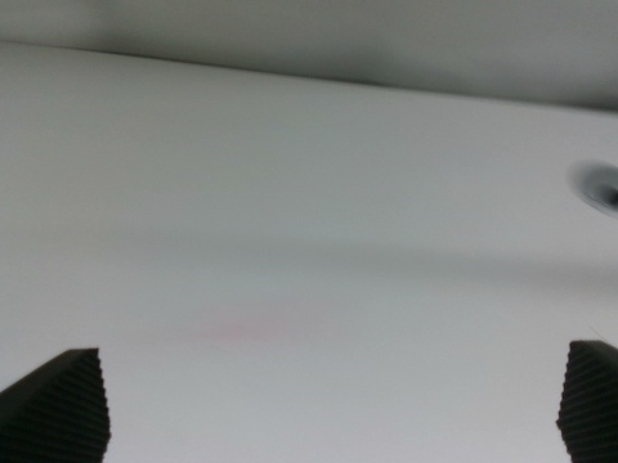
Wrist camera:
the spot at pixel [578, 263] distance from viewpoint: 43.5 cm.
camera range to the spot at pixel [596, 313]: 40.7 cm.
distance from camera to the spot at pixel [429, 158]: 49.5 cm.
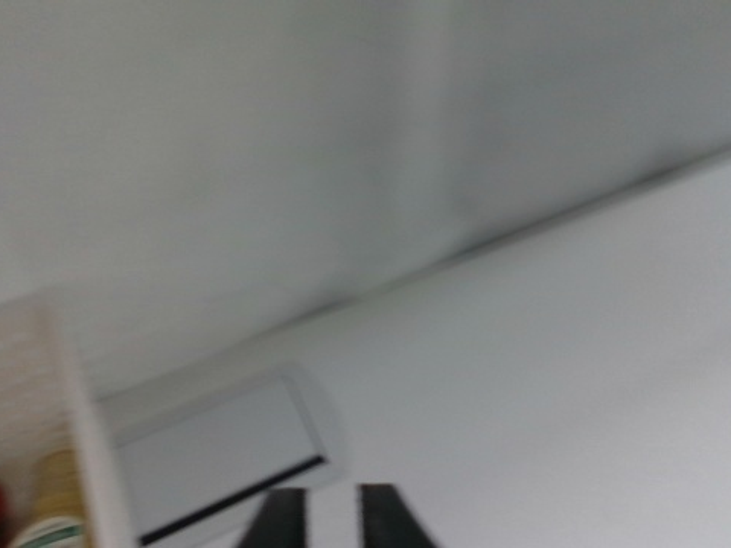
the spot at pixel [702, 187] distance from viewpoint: 62.7 cm.
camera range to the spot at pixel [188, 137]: 43.3 cm.
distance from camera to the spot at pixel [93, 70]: 38.7 cm.
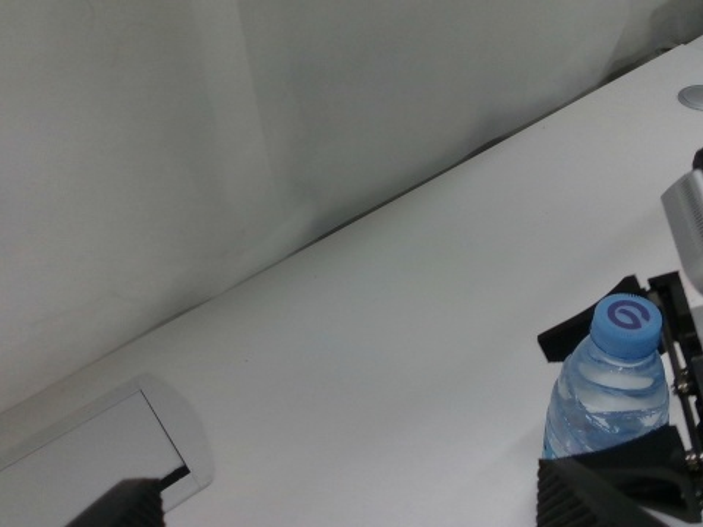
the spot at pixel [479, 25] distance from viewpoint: 58.6 cm.
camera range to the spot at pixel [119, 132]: 44.1 cm.
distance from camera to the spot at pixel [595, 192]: 57.7 cm.
